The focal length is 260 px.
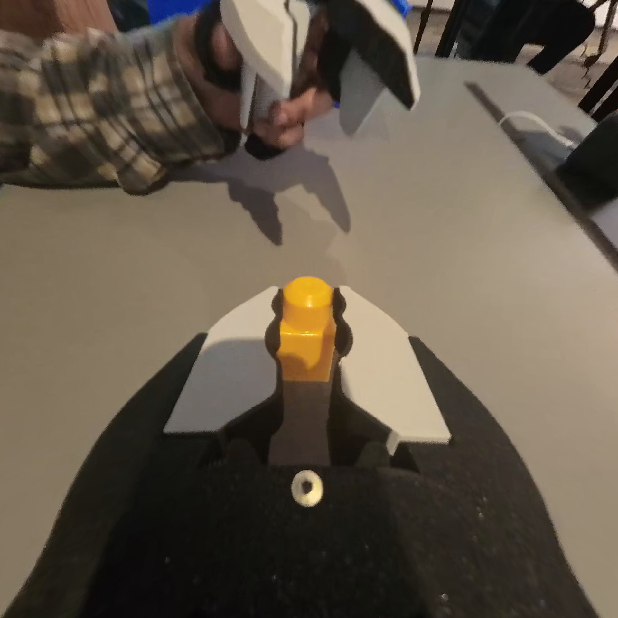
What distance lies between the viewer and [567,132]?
1.278 feet

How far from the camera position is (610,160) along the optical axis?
302 mm

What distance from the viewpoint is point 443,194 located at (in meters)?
0.289

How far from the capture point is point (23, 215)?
0.745ft

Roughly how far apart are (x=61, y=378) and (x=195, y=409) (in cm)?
15.9

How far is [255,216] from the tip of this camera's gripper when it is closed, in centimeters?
14.2

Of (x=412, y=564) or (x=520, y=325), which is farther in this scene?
(x=520, y=325)

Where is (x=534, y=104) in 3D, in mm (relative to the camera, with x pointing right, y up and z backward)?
(376, 340, -432)

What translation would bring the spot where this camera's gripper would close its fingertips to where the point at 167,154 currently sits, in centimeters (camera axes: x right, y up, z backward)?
(-12.9, 13.2, -9.4)

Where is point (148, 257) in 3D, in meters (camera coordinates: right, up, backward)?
(-0.133, 0.042, -0.215)

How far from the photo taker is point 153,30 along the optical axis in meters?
0.193

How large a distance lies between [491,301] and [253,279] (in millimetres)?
200

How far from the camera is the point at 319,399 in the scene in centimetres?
16.8

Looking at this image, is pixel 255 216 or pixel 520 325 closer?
pixel 520 325

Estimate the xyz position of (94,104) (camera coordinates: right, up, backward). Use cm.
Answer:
(-17.1, 16.3, -20.7)

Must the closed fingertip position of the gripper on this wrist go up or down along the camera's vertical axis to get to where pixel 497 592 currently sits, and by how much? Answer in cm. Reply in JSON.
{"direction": "down", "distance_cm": 5.1}

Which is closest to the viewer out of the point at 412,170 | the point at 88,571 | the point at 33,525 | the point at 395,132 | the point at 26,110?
the point at 88,571

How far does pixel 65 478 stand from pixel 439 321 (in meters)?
0.255

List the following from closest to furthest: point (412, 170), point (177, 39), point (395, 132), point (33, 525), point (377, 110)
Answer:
point (33, 525)
point (177, 39)
point (412, 170)
point (395, 132)
point (377, 110)

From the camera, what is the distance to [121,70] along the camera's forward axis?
196 mm

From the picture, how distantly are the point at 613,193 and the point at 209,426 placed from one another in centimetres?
49.5

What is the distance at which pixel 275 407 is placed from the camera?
71 millimetres

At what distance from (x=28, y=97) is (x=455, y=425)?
14.03 inches

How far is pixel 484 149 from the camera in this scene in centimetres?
34.5

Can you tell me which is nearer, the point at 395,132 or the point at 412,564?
the point at 412,564

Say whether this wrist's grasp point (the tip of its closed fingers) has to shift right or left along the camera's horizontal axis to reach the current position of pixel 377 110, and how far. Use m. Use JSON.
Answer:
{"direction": "right", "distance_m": 0.100}

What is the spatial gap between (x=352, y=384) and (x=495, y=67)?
745 mm
